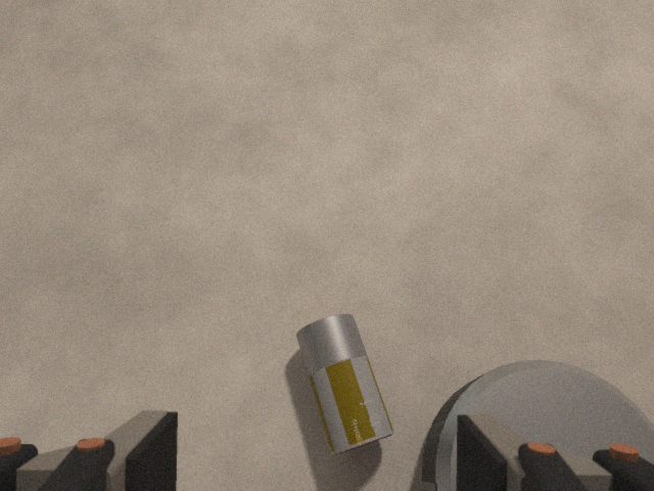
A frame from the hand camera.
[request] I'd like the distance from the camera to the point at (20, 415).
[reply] around 8.0 in
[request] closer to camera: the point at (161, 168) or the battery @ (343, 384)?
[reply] the battery @ (343, 384)
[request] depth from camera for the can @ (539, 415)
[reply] around 6.7 in
